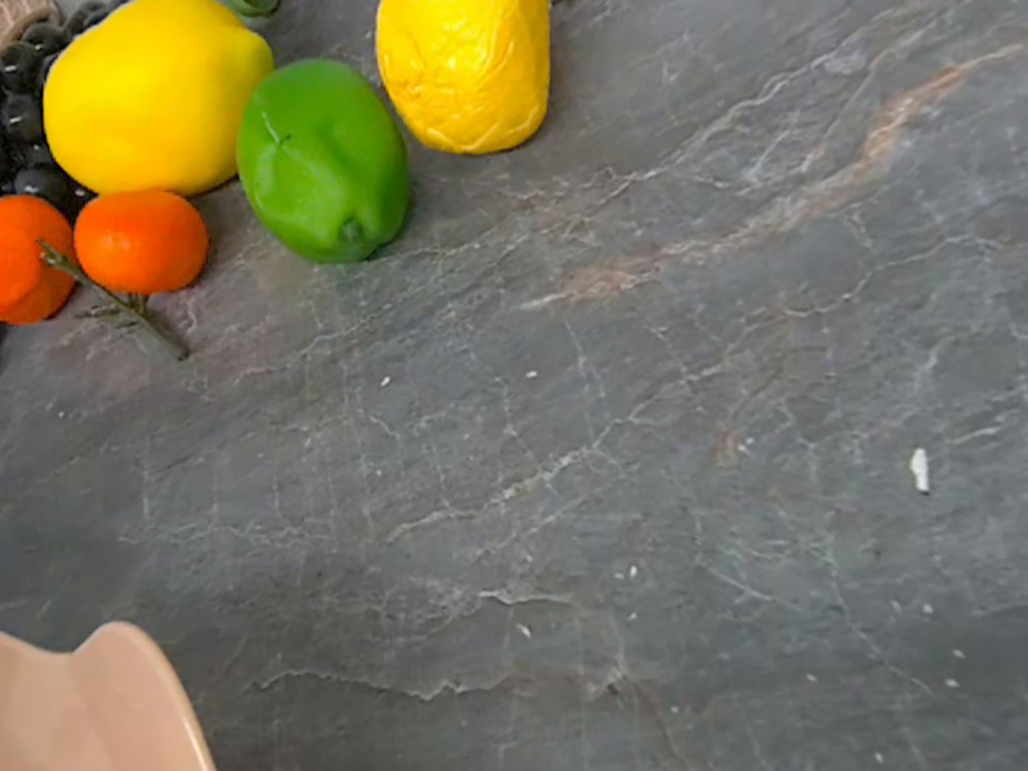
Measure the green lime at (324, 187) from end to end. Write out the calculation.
Actual span ≈ 5.6 cm
Edge pixels: (324, 59), (324, 261)
Span in pixels = 261 − 59 = 202 px
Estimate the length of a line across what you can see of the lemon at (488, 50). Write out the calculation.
Actual span ≈ 5.0 cm
Edge pixels: (378, 50), (549, 50)
Span in pixels = 549 − 378 = 171 px
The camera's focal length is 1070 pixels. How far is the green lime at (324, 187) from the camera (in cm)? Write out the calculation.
Depth = focal length × actual span / span in pixels = 1070 × 5.6 / 202 = 29.7 cm
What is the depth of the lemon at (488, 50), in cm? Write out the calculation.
Depth = focal length × actual span / span in pixels = 1070 × 5.0 / 171 = 31.3 cm
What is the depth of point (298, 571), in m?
0.289
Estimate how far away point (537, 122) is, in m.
0.318
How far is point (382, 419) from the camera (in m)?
0.301
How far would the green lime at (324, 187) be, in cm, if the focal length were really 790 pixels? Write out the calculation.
Depth = focal length × actual span / span in pixels = 790 × 5.6 / 202 = 21.9 cm
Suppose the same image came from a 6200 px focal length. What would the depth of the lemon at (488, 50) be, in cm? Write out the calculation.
Depth = focal length × actual span / span in pixels = 6200 × 5.0 / 171 = 181.3 cm
